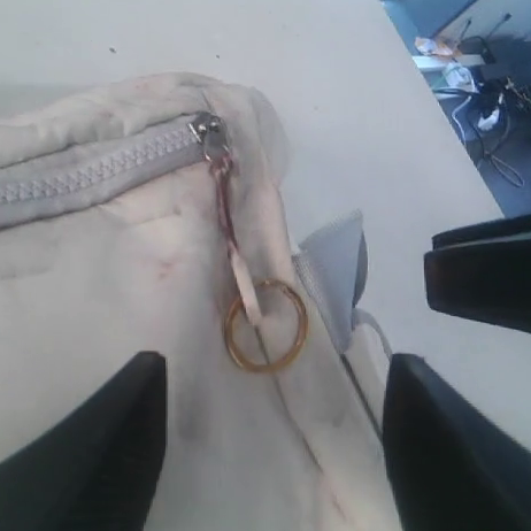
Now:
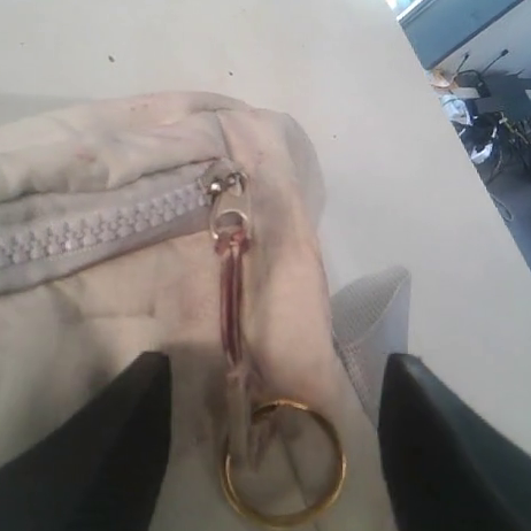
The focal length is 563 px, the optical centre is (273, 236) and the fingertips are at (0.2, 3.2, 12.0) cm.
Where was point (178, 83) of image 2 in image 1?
[171, 67]
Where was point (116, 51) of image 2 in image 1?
[115, 43]
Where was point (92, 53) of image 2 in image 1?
[93, 47]
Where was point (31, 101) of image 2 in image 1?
[41, 90]
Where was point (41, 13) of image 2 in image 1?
[49, 14]
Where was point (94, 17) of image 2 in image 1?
[95, 15]
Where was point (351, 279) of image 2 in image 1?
[321, 225]
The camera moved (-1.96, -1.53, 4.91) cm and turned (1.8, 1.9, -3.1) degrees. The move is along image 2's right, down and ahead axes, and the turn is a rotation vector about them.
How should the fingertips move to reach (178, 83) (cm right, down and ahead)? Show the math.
Same point in image 1: (171, 67)
Lens distortion: small
Without the rotation = (171, 67) rotated by (-1.8, -1.9, 3.1) degrees = (161, 79)
Parallax in x = 161 - 178 = -17 px
Pixels from centre = 161 - 273 = -112 px
Depth = (focal length · move right - pixels from centre · move ahead) / parallax = (563 · (-1.96) - (-112) · 4.91) / (-17) = (-1103.48 - (-549.92)) / (-17) = -553.56 / (-17) = 32.6 cm
Right of the camera = (x - centre x) · depth / focal length = (178 - 273) · 32.6 / 563 = -5.5 cm
Down from the camera = (y - centre y) · depth / focal length = (83 - 236) · 32.6 / 563 = -8.9 cm
Offset = (right, down, depth) - fingertips = (-5.5, -8.9, 32.6) - (0.2, 3.2, 12.0) = (-5.7, -12.1, 20.6) cm
Between the fingers? no
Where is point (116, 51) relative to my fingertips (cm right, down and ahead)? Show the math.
Same point in image 1: (115, 43)
Lens distortion: small
Without the rotation = (115, 43) rotated by (-1.8, -1.9, 3.1) degrees = (107, 52)
Parallax in x = 107 - 116 = -9 px, too small to triangulate
Estimated depth ≈ 30.5 cm
Right of the camera ≈ -8.4 cm
Down from the camera ≈ -9.9 cm
Offset = (right, down, depth) - fingertips = (-8.4, -9.9, 30.5) - (0.2, 3.2, 12.0) = (-8.6, -13.1, 18.5) cm
Between the fingers? no
